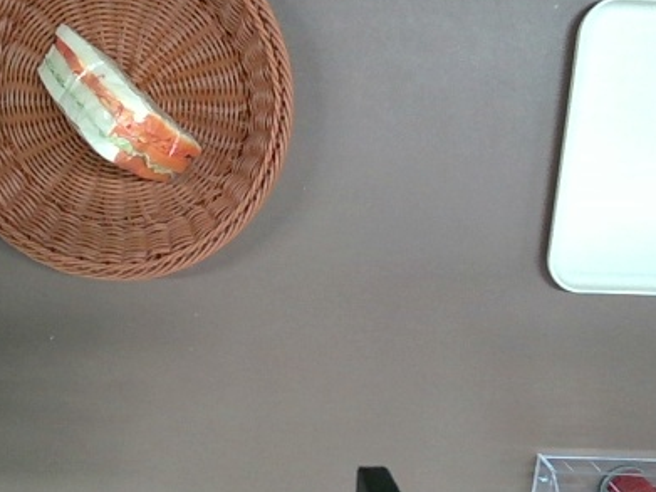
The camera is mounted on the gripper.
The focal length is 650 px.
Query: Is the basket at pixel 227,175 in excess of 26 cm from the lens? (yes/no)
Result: Yes
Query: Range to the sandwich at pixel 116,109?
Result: 48.3 cm
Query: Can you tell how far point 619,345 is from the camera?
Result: 66.3 cm
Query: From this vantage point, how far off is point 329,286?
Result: 62.0 cm
